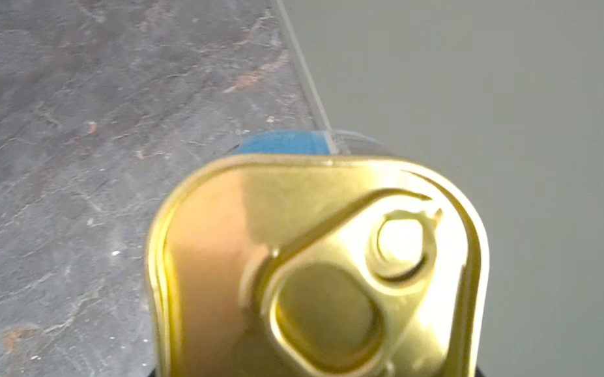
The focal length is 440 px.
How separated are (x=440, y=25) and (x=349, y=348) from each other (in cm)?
20.3

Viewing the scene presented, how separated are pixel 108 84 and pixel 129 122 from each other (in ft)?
0.108

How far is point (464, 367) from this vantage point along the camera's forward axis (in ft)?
0.256

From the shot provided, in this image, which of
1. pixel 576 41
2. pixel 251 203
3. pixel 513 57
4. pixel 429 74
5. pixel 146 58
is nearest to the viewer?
pixel 251 203

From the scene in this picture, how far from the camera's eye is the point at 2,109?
314 mm

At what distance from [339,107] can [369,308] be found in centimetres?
29.6

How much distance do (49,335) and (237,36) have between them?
0.843ft

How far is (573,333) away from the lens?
23.1 cm

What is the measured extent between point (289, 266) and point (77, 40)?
339 mm

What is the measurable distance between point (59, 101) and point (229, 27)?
14.8 centimetres

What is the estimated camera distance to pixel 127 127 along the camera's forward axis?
0.342 meters

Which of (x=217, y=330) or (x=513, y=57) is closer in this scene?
(x=217, y=330)

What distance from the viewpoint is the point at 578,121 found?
7.30 inches

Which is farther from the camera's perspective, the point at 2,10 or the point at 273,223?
the point at 2,10

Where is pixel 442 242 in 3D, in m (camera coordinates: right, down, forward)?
(0.023, 0.008, 0.073)

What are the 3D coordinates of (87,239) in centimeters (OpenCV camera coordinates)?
(-15.3, 3.3, 32.3)

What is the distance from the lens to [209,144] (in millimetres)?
363

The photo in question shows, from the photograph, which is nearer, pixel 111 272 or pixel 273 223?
pixel 273 223

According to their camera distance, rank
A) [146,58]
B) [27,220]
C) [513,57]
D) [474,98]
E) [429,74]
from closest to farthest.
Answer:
[513,57] → [474,98] → [429,74] → [27,220] → [146,58]

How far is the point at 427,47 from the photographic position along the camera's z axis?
0.248 m

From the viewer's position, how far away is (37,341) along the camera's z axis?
30.6 centimetres

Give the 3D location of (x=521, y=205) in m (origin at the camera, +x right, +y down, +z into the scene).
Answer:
(0.116, 0.007, 0.229)

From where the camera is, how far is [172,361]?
0.075 meters
